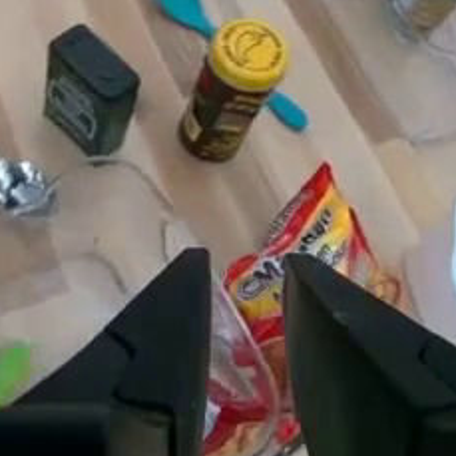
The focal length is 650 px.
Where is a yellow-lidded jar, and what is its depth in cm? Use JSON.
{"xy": [249, 54], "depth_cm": 39.6}
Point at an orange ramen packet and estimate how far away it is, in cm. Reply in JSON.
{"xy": [315, 228], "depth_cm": 40.4}
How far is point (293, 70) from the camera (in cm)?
54.3
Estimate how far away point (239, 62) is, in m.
0.39
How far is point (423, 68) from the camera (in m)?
0.58
